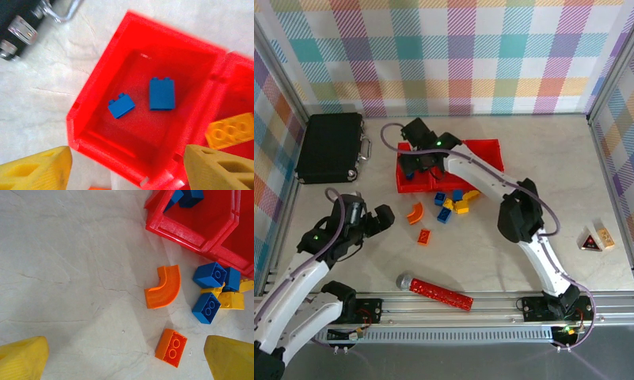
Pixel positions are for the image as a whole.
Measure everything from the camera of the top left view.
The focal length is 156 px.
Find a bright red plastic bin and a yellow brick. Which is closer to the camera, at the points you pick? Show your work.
Bright red plastic bin: pixel (99, 75), depth ≈ 16.7 cm
Yellow brick: pixel (230, 132), depth ≈ 19.7 cm
Depths: 16.7 < 19.7
Closer to the camera: bright red plastic bin
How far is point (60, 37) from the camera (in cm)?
27.0
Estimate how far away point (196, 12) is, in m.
0.258
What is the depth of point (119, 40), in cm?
17.4
